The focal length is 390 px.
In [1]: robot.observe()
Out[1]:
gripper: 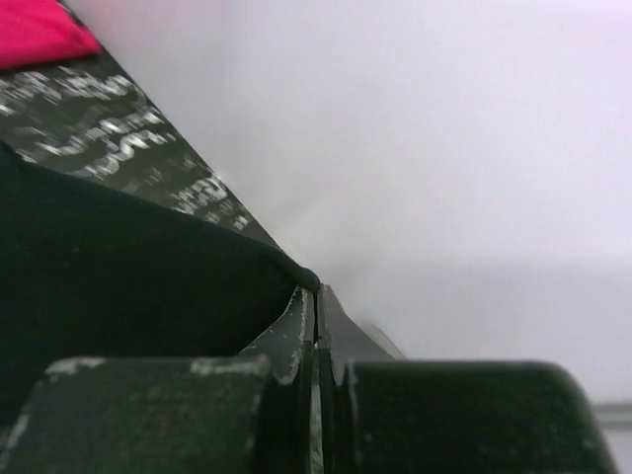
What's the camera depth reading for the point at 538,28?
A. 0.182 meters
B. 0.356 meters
B. 0.356 meters
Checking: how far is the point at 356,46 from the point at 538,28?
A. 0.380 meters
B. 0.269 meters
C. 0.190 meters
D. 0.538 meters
C. 0.190 meters
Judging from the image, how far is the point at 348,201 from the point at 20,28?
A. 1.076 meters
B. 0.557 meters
B. 0.557 meters
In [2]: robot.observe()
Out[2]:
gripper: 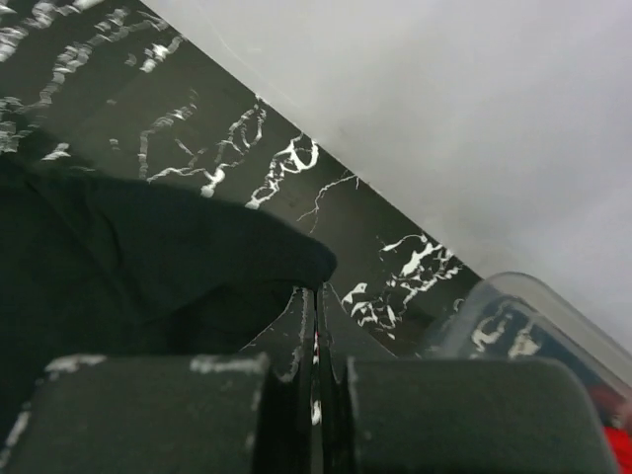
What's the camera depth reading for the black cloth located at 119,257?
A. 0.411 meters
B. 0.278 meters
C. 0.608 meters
B. 0.278 meters
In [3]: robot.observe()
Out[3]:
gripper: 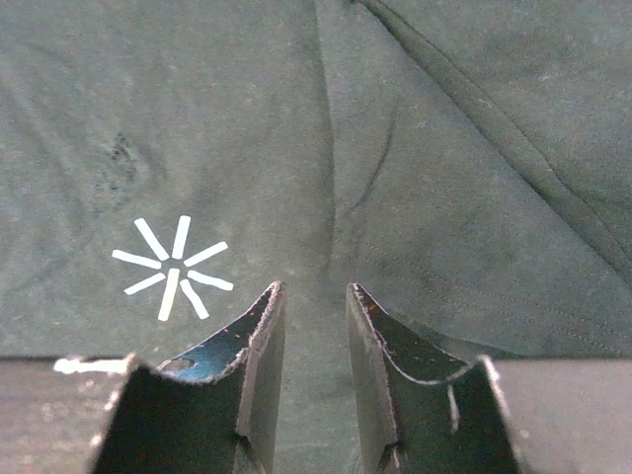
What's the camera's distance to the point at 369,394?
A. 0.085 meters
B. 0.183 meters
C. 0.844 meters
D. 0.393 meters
A. 0.085 meters
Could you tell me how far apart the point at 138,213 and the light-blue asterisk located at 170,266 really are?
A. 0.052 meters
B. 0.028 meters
B. 0.028 meters
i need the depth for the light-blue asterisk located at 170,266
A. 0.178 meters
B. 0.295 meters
A. 0.178 meters
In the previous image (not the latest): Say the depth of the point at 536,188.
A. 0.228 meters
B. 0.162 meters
A. 0.228 meters
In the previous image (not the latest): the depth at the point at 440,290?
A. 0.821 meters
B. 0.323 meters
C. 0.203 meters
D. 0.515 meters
B. 0.323 meters
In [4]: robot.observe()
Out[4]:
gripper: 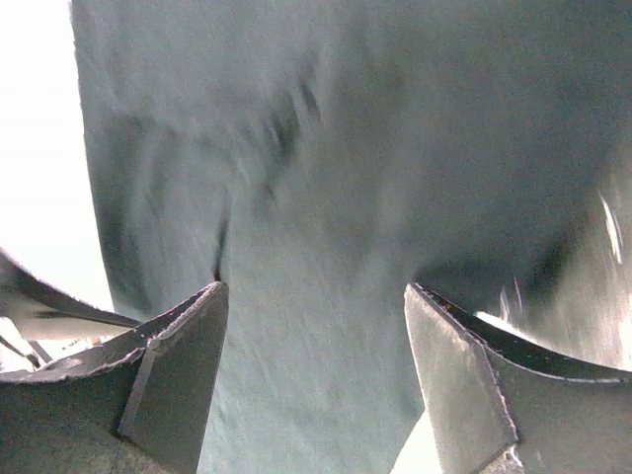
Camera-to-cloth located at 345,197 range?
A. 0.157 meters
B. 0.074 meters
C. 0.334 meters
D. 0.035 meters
A. 0.157 meters
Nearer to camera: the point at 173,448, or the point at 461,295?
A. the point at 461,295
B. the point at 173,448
B. the point at 173,448
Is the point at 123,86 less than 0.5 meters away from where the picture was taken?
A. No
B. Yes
B. Yes
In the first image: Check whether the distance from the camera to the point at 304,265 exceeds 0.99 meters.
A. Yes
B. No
B. No
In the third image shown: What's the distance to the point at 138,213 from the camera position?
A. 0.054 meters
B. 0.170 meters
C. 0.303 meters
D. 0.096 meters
B. 0.170 meters
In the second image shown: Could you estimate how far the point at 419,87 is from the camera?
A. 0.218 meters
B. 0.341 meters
A. 0.218 meters
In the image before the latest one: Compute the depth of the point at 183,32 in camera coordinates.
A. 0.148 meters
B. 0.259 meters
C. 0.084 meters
A. 0.148 meters
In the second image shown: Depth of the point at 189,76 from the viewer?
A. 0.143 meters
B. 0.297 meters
B. 0.297 meters
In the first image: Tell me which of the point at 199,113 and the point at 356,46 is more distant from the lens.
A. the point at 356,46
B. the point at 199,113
B. the point at 199,113
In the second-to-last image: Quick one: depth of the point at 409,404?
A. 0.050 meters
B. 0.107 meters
A. 0.050 meters
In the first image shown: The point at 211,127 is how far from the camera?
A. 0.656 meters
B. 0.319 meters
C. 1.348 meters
A. 0.656 meters
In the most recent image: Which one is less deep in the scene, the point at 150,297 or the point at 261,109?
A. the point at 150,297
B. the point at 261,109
B. the point at 261,109
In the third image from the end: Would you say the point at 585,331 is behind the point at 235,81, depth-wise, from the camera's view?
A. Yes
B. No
B. No
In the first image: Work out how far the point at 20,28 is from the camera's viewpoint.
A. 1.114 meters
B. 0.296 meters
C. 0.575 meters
C. 0.575 meters
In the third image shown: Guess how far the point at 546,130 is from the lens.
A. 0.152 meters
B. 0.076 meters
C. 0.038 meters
A. 0.152 meters
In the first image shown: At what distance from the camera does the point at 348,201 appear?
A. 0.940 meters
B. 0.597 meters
B. 0.597 meters
